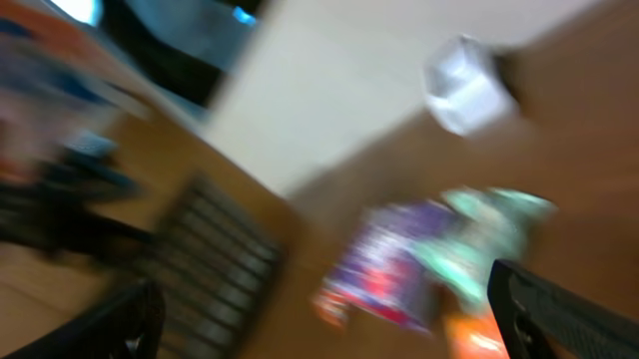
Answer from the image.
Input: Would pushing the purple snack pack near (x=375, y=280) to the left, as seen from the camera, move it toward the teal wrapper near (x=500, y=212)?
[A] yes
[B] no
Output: [B]
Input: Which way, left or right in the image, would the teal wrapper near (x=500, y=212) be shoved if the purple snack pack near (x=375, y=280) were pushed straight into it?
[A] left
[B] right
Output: [B]
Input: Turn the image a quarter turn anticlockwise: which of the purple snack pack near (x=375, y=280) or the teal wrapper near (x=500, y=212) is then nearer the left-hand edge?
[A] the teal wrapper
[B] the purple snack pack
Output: [A]
